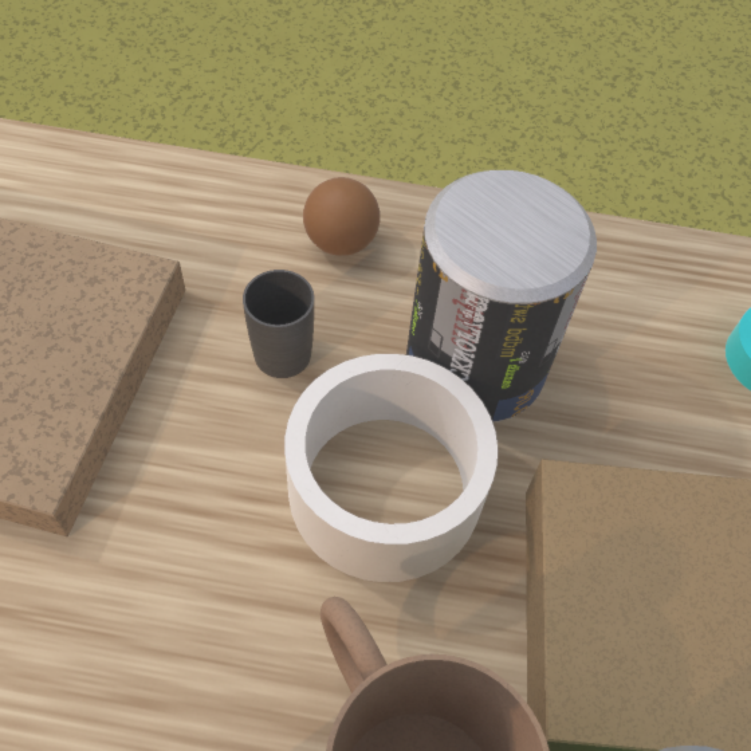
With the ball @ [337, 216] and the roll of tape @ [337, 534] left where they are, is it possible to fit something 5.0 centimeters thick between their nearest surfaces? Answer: Yes.
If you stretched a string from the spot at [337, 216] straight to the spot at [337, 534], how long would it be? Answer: 18.0 centimeters.
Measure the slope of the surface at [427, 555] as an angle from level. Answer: 90 degrees.
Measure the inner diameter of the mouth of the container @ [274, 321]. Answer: 3.2 centimeters.
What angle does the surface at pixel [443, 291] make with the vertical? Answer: 0 degrees.
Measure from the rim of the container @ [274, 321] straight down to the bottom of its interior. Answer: 4.3 centimeters.
